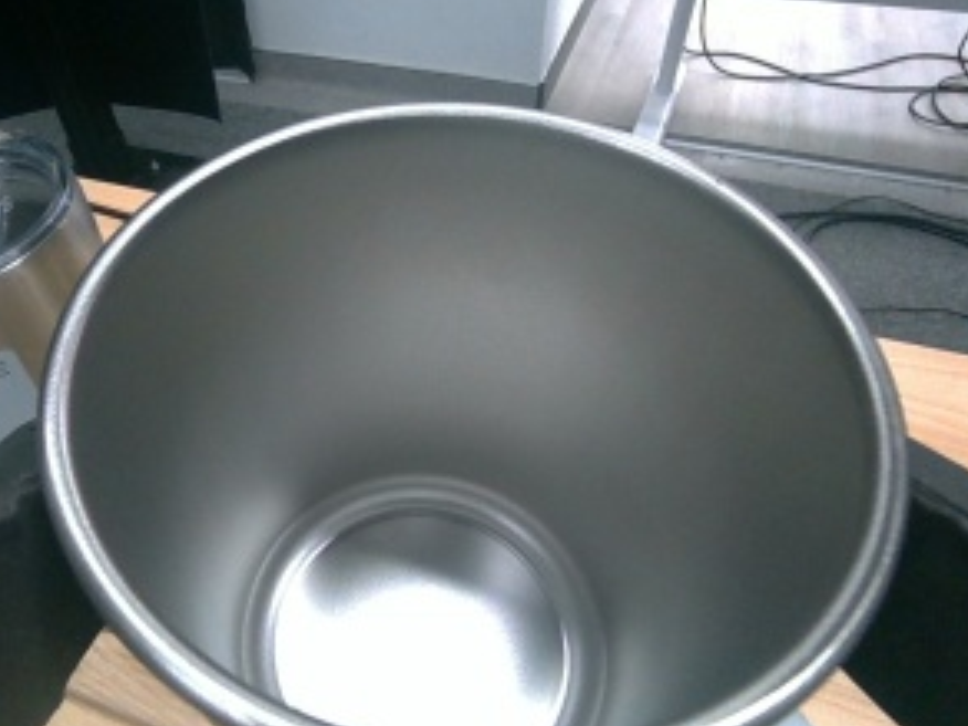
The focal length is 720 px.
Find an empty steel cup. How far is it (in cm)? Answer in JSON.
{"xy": [475, 442], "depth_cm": 12.2}
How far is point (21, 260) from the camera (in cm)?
21.7
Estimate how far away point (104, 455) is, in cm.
7.5
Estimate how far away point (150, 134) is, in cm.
176.4
